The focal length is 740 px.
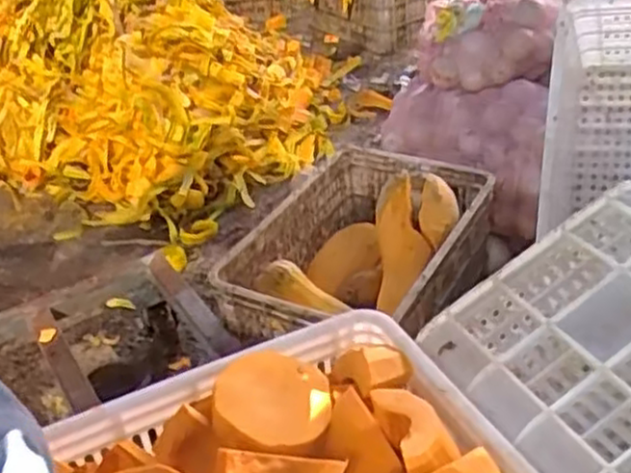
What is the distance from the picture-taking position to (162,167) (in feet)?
6.179

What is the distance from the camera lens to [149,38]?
198.5 centimetres

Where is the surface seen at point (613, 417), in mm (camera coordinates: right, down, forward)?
(269, 164, 655)

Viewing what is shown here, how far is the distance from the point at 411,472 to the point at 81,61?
1709 millimetres

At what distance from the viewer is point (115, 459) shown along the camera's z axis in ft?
2.320

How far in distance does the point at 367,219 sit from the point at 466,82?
365 mm

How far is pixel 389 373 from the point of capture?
762 mm

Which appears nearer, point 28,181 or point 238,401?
point 238,401

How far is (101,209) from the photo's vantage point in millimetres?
1878

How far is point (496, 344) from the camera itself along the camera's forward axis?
0.832 metres

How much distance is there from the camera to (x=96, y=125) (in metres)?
1.960

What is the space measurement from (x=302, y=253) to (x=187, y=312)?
0.268 m

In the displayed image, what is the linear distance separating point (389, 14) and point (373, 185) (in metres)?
1.017

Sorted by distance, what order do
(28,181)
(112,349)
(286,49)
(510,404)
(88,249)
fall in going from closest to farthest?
(510,404) < (112,349) < (88,249) < (28,181) < (286,49)

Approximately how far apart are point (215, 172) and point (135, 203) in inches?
8.26

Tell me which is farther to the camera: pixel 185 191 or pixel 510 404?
pixel 185 191

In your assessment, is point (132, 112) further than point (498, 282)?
Yes

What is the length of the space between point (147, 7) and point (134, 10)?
46 mm

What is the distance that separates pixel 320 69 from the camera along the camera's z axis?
7.596 feet

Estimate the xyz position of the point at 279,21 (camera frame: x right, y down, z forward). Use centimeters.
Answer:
(-12.6, -76.4, 266.2)

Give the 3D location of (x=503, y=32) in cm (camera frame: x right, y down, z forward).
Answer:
(39.8, -43.3, 156.0)

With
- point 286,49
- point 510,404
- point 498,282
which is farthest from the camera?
point 286,49

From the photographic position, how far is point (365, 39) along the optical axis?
2.458 metres
